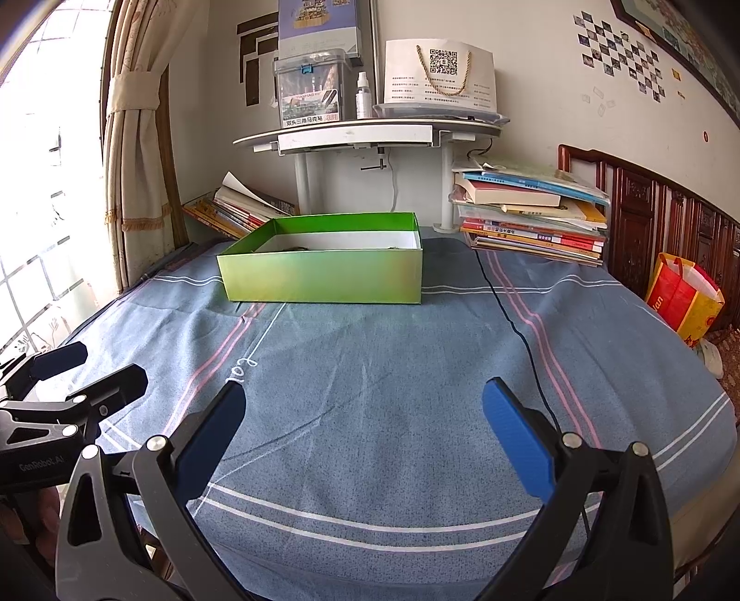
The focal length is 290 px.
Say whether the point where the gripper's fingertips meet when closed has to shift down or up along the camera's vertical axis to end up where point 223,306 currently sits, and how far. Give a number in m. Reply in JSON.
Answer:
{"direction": "up", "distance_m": 0.028}

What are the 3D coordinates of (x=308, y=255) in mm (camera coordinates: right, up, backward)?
(-69, 54, -335)

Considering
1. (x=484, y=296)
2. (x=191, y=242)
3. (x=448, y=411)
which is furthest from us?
(x=191, y=242)

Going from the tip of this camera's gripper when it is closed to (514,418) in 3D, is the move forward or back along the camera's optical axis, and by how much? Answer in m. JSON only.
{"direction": "back", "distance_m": 0.052}

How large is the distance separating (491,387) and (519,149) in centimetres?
72.0

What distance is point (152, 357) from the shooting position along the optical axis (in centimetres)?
27.4

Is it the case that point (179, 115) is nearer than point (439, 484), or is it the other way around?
point (439, 484)

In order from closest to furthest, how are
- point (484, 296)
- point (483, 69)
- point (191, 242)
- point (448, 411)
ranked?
point (448, 411), point (484, 296), point (483, 69), point (191, 242)

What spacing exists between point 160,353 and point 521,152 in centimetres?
84.1

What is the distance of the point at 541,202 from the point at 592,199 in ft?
0.354

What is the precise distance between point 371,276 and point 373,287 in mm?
16

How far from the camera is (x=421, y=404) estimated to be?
0.218m

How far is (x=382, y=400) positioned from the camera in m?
0.226

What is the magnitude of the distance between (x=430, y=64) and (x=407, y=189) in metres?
0.328

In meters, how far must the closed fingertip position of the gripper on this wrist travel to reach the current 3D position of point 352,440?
0.092

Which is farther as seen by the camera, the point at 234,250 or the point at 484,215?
the point at 484,215

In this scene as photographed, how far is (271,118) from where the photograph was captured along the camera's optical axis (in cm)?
61.5

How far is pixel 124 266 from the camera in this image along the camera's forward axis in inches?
17.16

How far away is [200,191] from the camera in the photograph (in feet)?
2.127

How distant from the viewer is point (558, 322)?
28.8 cm

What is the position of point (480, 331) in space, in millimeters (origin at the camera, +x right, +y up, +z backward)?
(127, -34, -297)

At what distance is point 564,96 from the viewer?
468mm

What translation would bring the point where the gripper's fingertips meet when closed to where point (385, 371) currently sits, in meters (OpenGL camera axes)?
(0.017, -0.029, -0.127)

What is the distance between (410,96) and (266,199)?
0.445m

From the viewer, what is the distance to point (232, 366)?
0.868 ft

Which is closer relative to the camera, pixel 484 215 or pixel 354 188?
pixel 484 215

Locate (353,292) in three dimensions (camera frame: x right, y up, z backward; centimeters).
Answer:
(-1.5, 1.0, -35.5)
